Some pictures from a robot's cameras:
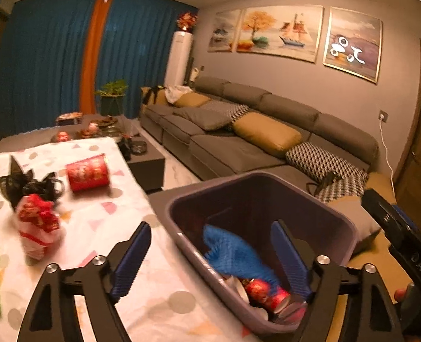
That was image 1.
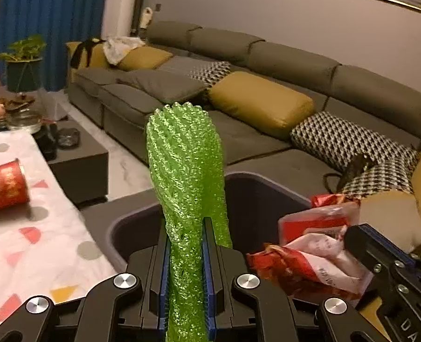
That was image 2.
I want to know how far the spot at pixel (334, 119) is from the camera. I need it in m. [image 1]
Roughly 1.33 m.
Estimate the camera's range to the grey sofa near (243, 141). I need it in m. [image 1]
Roughly 1.68 m.
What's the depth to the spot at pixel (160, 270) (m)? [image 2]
Roughly 0.08 m.
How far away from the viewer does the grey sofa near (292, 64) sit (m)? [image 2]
Roughly 1.70 m.
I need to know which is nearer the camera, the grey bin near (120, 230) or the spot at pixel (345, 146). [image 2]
The grey bin near (120, 230).
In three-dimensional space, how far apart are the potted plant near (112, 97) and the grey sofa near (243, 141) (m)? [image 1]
Roughly 1.18 m.
